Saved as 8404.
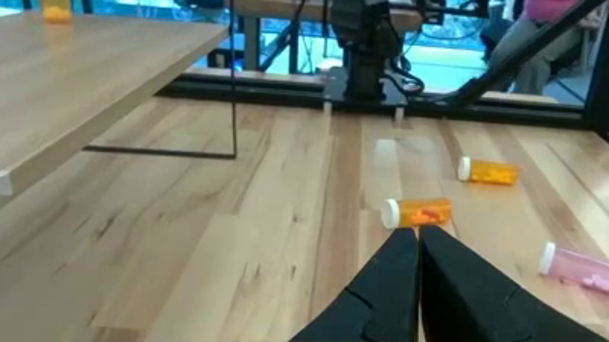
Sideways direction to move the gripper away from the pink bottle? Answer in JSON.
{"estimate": "left"}
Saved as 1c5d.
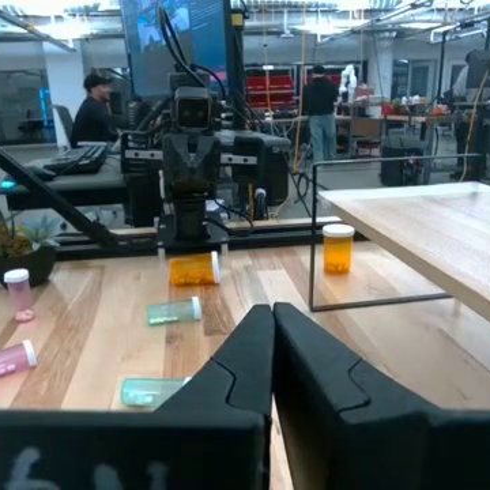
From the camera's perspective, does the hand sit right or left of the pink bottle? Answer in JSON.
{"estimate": "right"}
